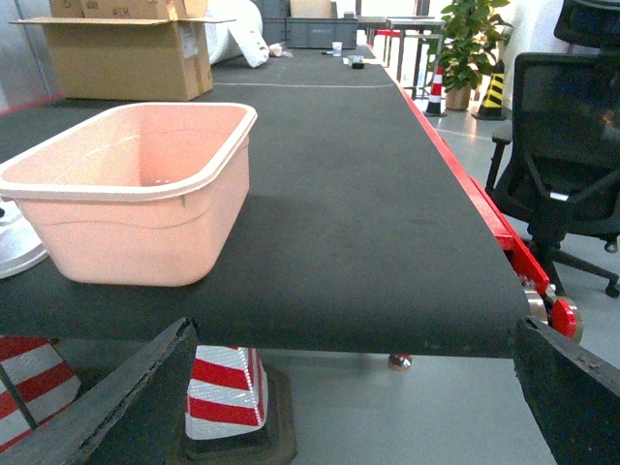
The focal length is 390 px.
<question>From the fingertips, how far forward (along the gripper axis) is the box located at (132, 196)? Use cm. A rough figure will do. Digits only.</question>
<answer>26</answer>
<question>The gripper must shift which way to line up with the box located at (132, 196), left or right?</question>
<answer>left</answer>
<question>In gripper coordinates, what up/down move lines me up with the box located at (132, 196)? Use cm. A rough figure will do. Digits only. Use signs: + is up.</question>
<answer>-8</answer>
